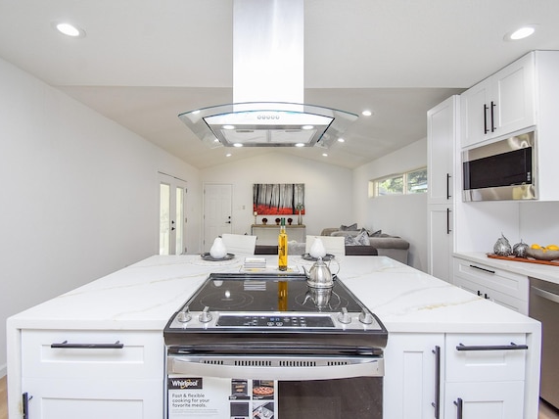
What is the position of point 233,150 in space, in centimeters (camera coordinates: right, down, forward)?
(-113, -144, 650)

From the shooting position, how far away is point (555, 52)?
1.94 metres

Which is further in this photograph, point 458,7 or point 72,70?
point 72,70

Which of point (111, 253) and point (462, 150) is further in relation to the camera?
point (111, 253)

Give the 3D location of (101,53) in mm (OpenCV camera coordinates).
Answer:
(-1252, -1095, 1839)

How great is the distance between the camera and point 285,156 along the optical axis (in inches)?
305

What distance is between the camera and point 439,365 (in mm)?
954

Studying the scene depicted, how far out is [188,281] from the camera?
4.61 ft

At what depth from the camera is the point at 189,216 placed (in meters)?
6.71

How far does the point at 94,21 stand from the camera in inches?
59.8

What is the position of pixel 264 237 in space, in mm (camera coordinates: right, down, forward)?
(-427, 788, 7583)

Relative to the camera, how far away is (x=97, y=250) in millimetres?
3012

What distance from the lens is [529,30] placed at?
170 centimetres

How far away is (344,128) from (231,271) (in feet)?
3.49

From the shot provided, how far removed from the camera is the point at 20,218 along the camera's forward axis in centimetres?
205

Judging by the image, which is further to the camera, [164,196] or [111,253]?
[164,196]

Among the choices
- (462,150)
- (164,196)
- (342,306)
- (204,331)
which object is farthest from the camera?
(164,196)

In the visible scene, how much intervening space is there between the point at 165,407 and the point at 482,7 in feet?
7.79

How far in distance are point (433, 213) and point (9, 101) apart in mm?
3801

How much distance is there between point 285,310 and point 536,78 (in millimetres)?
2354

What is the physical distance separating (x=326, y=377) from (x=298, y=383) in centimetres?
10

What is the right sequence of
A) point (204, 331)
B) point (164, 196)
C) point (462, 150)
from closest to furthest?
1. point (204, 331)
2. point (462, 150)
3. point (164, 196)

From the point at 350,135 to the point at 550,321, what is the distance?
146 inches
